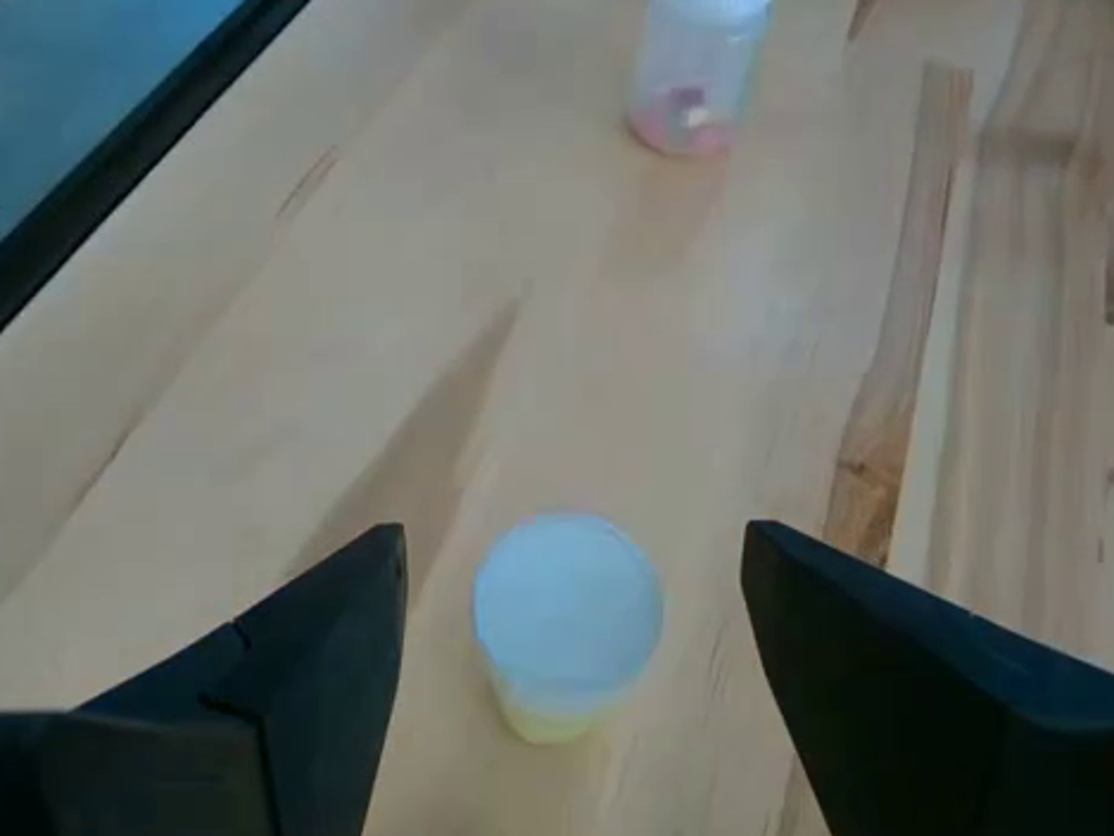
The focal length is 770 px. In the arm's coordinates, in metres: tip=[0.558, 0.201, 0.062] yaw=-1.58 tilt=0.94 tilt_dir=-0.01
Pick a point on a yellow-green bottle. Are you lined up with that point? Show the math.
Yellow-green bottle: pixel (564, 625)
Spot straight below the gripper: (588, 552)
Offset right in the image ~ -0.004 m
Offset up in the image ~ -0.010 m
Image right, in the arm's axes = (cos(yaw), sin(yaw)) = (cos(-1.58), sin(-1.58)) = (-0.009, -1.000)
Image up, in the arm's axes = (-sin(yaw), cos(yaw)) = (1.000, -0.009)
Move = offset right * image right + offset up * image up = -0.004 * (-0.009, -1.000) + (-0.010) * (1.000, -0.009) = (-0.010, 0.004) m
Goal = tip + move = (0.558, 0.201) + (-0.010, 0.004) = (0.548, 0.205) m
Length of the move = sqrt((-0.010)**2 + 0.004**2) = 0.011 m
Lined up (within 0.02 m)? 0.011 < 0.02, so yes
